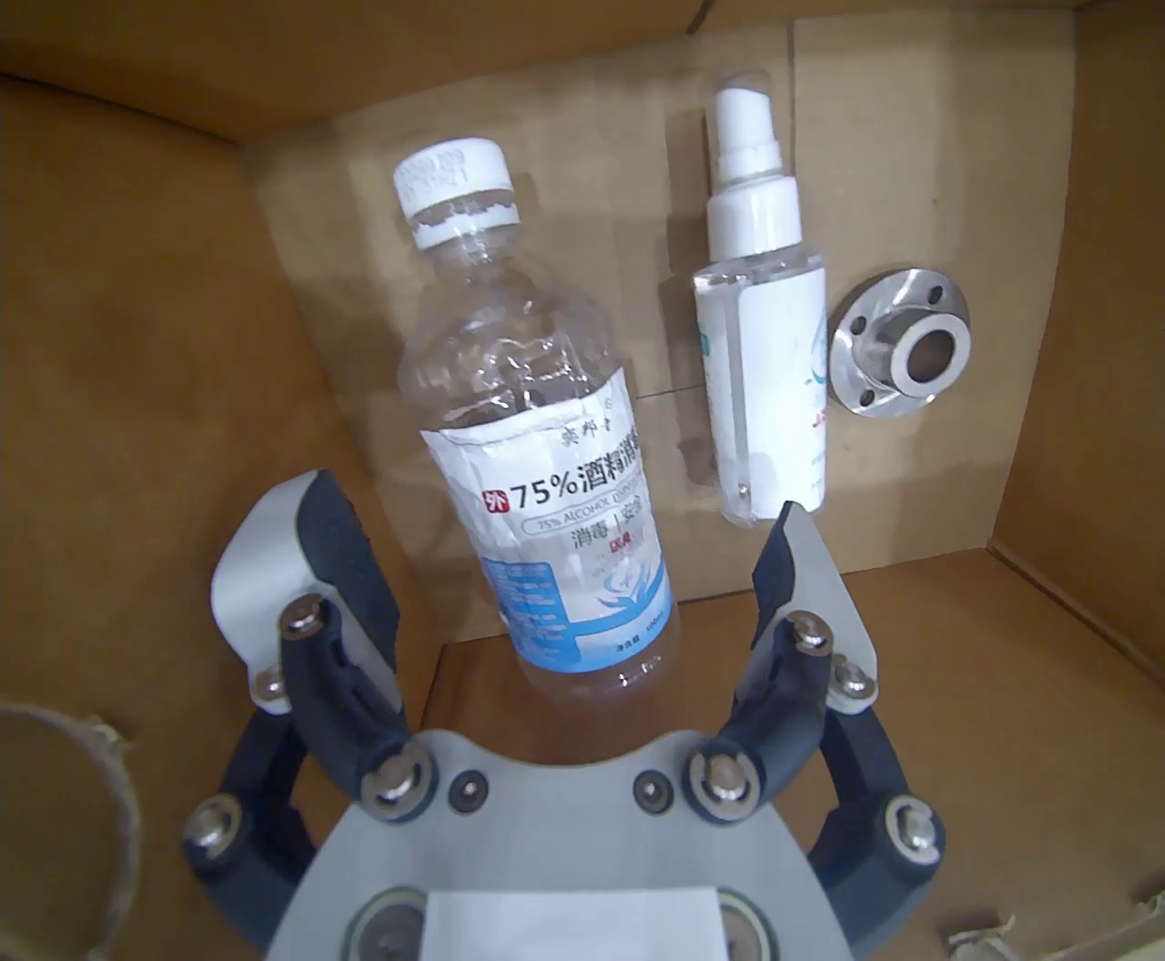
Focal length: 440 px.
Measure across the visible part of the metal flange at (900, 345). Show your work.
Physical size ≈ 5.5 cm
Edge pixels: (900, 268), (900, 416)
Apparent size = 416 − 268 = 148 px
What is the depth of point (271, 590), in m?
0.083
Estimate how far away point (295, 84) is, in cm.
10.4
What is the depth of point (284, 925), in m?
0.047
